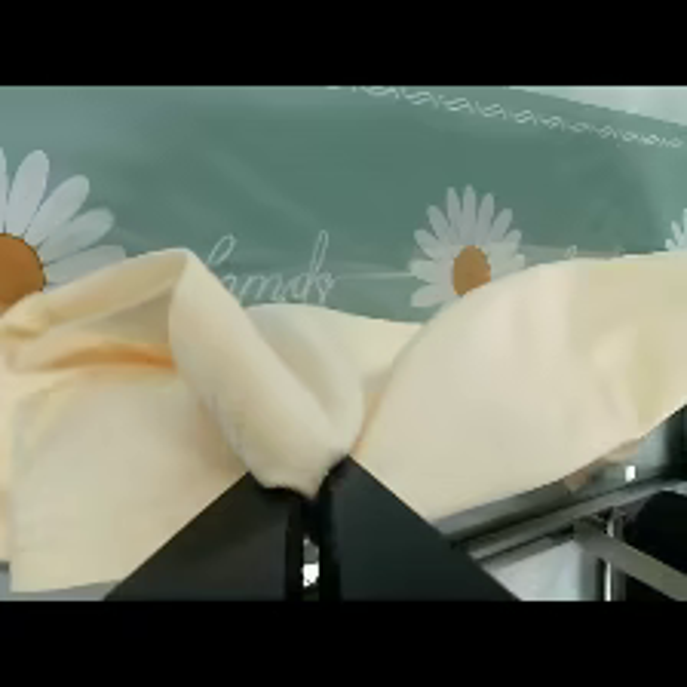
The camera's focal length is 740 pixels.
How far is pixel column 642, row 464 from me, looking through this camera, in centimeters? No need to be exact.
66
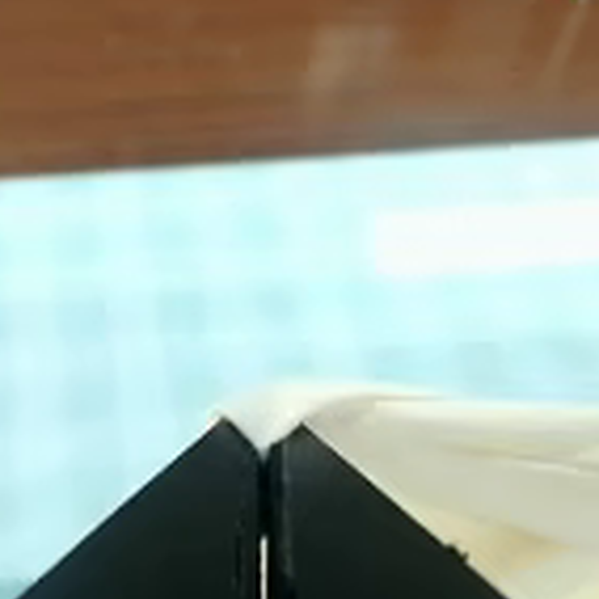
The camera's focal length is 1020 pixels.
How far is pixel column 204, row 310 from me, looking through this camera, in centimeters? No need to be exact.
82
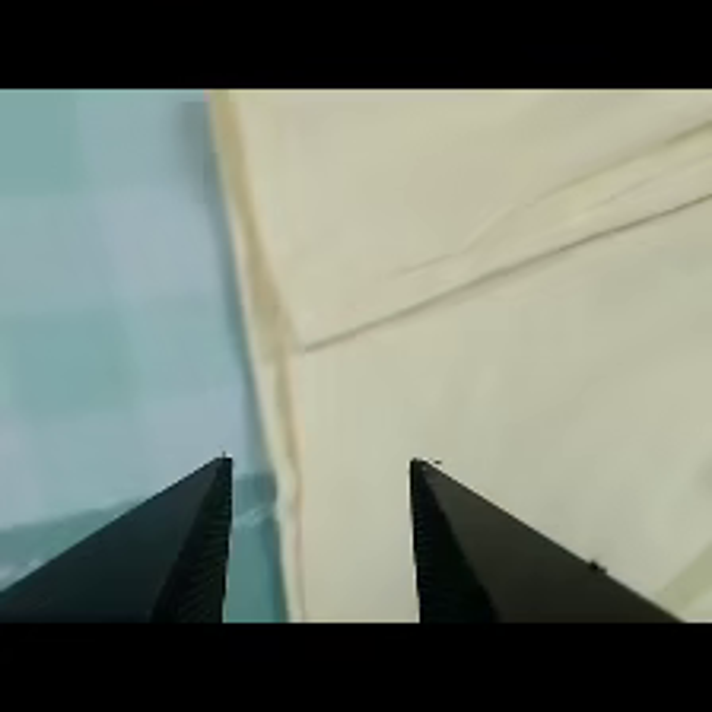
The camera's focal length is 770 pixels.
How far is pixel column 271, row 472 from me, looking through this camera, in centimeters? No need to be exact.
30
